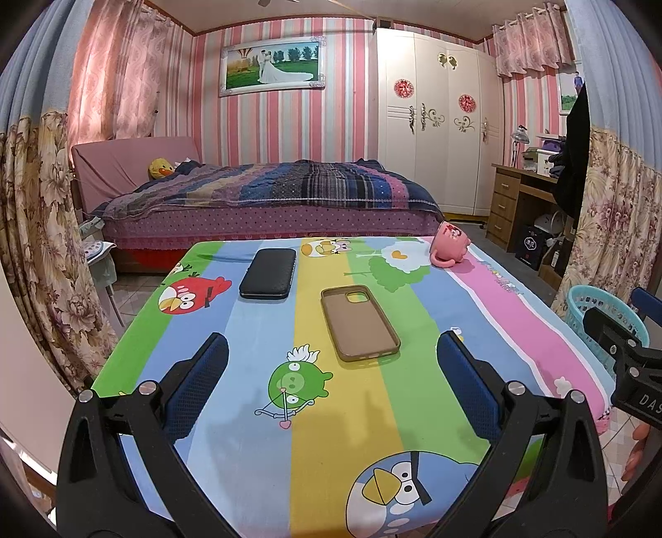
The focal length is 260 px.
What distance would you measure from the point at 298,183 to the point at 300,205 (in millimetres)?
139

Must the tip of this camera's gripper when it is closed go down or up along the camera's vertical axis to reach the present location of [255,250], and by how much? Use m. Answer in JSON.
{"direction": "up", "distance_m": 0.063}

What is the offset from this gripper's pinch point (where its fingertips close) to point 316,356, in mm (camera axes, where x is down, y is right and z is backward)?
(73, -16, -150)

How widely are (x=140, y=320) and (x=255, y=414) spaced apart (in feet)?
0.828

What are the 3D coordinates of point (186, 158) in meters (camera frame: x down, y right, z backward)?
(-1.243, -1.711, -2.498)

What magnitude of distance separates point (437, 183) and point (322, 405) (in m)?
2.738

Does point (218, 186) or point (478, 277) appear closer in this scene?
point (478, 277)

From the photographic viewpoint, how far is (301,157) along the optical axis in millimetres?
2930

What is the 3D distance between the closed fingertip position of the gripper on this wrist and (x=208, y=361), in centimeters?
6.4

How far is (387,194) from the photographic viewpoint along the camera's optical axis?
3.927ft

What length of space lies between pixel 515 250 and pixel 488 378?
2.367 metres

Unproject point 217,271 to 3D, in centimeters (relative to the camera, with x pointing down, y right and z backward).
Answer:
(1.5, -22.0, -46.0)

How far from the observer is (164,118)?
2062 millimetres

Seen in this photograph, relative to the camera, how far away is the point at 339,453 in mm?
172

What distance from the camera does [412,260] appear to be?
507 mm

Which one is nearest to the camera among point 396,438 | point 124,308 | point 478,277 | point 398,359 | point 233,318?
point 396,438

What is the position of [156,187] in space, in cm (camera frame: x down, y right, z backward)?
(-57.5, -132.2, -154.6)

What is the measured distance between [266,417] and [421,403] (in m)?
0.151

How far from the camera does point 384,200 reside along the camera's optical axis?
1.188 meters

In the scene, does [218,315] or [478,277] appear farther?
[478,277]

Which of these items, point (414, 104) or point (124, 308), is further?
point (414, 104)

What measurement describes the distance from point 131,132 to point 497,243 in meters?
3.539

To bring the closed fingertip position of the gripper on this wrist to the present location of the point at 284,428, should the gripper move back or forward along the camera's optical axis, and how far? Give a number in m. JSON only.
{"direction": "forward", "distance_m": 0.064}

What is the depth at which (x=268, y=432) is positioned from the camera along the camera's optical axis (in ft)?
0.622

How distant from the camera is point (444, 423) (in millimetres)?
192

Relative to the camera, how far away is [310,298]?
387mm

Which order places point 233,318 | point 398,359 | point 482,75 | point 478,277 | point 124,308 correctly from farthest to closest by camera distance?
1. point 482,75
2. point 124,308
3. point 478,277
4. point 233,318
5. point 398,359
